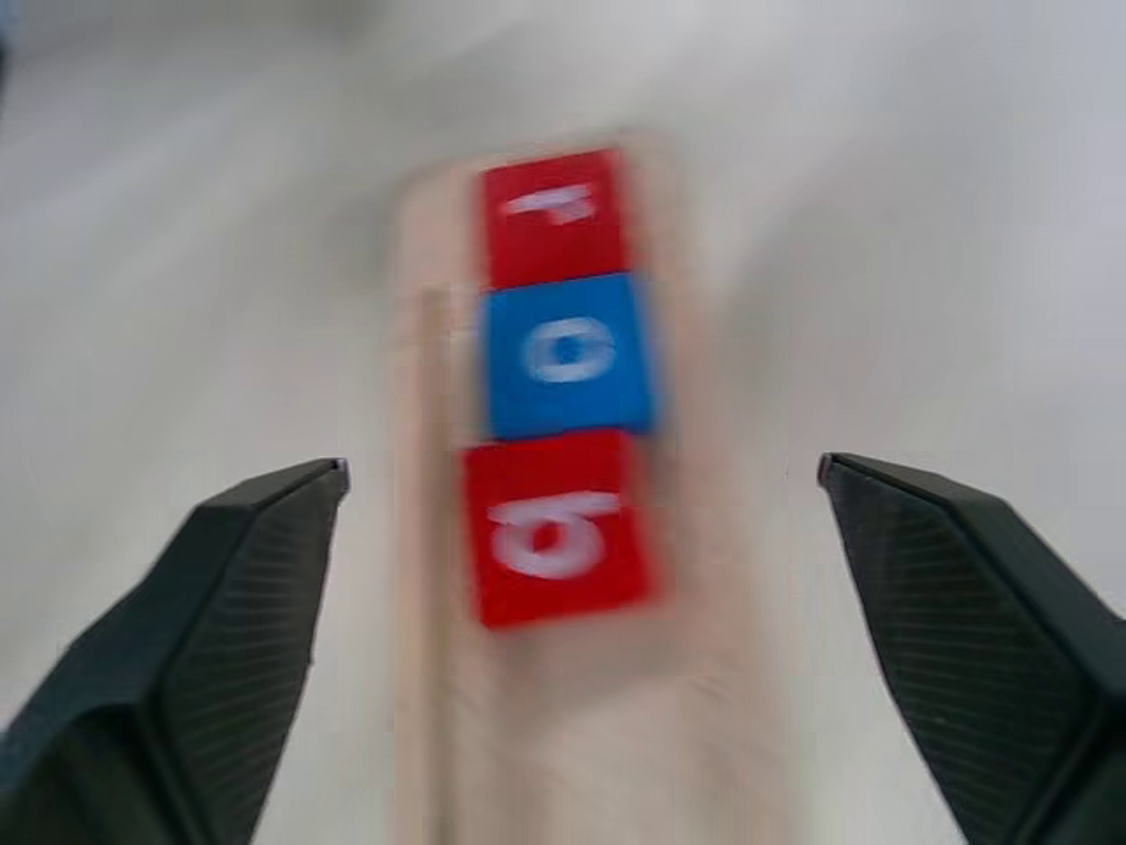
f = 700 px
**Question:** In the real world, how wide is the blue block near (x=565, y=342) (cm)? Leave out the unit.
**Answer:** 3.0

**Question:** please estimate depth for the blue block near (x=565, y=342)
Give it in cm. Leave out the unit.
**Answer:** 12.9

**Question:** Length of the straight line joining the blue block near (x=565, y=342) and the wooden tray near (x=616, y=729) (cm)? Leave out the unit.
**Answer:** 7.0

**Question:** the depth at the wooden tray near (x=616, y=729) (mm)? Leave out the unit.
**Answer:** 123

